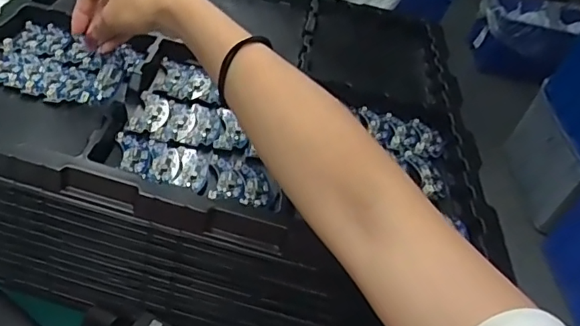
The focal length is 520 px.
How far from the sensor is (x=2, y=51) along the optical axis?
507 millimetres

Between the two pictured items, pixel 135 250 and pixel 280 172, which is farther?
pixel 135 250

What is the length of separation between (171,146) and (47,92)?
13.9cm

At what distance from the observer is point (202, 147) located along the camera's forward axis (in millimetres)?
480

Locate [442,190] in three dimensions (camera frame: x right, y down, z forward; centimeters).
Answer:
(13.9, 2.7, 52.2)

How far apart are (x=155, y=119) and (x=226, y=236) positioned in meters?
0.151

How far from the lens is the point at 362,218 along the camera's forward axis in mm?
317

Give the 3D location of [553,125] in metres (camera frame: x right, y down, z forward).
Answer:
(0.908, -0.128, 2.048)

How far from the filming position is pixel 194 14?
1.267 ft

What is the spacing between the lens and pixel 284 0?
30.87 inches

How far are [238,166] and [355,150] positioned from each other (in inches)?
6.46

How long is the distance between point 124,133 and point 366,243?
256 mm

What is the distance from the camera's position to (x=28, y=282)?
0.464 meters

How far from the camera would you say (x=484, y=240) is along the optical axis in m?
0.452

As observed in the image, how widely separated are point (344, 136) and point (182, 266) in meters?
0.185

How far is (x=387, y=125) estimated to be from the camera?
58.5 centimetres

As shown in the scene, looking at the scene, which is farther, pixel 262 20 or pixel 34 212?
pixel 262 20

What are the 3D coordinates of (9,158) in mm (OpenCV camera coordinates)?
(-219, -4, 376)

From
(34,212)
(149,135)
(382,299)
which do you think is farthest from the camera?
(149,135)

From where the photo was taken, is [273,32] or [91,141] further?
[273,32]

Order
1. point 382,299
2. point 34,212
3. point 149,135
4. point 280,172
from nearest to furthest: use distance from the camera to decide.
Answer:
point 382,299, point 280,172, point 34,212, point 149,135

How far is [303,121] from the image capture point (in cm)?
33.8

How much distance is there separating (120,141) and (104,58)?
93 mm
